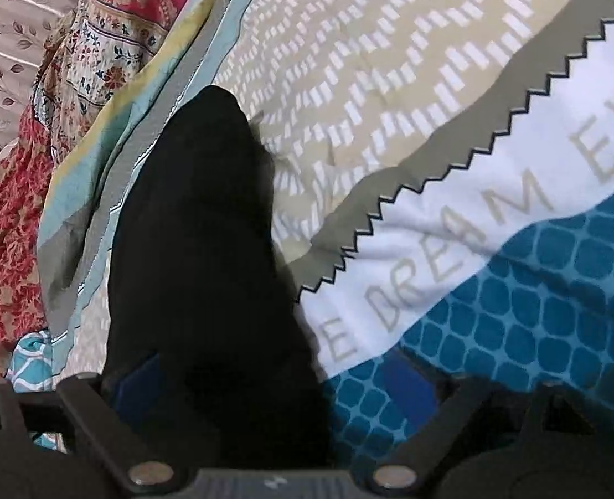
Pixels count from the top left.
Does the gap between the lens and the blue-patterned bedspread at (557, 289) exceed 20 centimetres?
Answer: nope
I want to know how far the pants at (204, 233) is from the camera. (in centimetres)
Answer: about 18.4 centimetres
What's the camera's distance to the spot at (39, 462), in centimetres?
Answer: about 4.9 centimetres
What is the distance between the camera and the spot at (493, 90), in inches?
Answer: about 4.8 inches
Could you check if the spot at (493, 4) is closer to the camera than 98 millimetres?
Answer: nope
